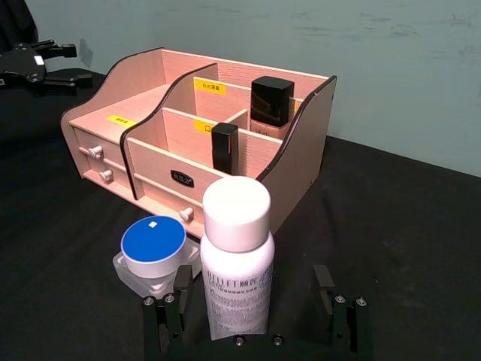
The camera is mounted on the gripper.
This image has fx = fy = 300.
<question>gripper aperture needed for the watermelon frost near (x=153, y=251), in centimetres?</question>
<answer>~5.0 centimetres.</answer>
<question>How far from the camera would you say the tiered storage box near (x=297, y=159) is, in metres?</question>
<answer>~0.305 metres.</answer>
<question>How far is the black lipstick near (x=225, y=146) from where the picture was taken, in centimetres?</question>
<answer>~26.3 centimetres.</answer>
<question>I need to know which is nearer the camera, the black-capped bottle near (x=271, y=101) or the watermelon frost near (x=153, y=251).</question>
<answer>The watermelon frost.</answer>
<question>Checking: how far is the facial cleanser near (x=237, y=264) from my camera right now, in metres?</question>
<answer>~0.155 metres.</answer>
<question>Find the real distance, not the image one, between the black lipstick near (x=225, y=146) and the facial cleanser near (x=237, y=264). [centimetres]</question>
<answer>~13.2 centimetres.</answer>
